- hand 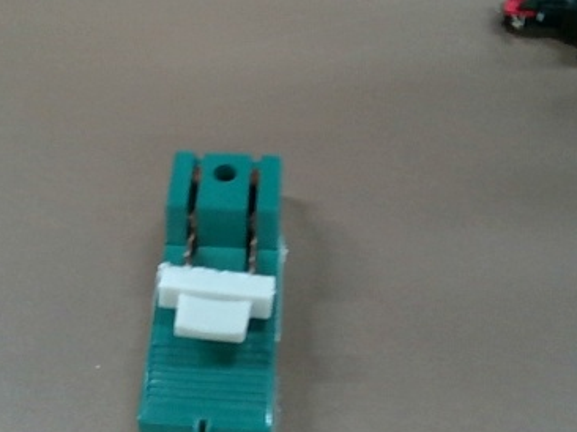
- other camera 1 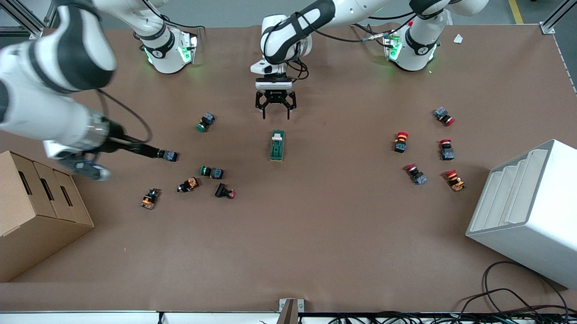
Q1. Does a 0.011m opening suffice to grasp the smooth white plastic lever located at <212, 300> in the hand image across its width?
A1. No

